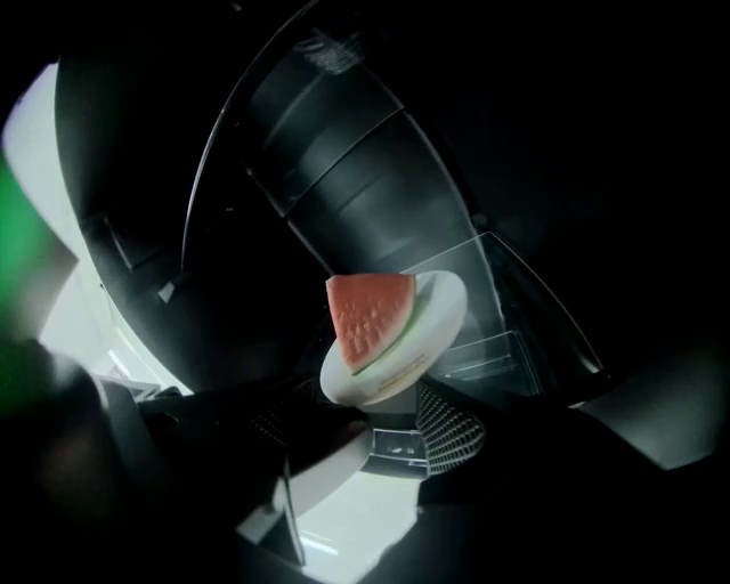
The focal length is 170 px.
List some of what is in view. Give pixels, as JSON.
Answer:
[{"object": "white plate", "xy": [440, 310]}, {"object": "glass shelf", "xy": [519, 314]}, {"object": "red watermelon wedge", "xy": [367, 311]}]

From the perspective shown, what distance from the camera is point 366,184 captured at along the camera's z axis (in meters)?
0.253

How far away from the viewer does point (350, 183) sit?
258mm

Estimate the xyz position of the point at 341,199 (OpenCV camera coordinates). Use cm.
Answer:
(-4.0, -16.2, 27.8)

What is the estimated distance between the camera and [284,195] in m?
0.298

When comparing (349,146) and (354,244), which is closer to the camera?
(349,146)

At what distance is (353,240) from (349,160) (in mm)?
139

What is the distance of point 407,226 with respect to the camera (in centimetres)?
27.4

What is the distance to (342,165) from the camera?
0.244 m

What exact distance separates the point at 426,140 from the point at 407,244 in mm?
168

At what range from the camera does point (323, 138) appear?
22.3 cm

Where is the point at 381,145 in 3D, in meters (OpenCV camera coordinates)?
(0.026, -0.221, 0.213)

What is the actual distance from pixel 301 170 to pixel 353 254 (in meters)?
0.186

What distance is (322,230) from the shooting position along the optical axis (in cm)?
32.3

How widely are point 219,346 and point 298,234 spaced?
0.257m

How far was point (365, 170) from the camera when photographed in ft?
0.790

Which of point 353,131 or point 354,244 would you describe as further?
point 354,244

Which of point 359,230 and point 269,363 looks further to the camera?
point 359,230
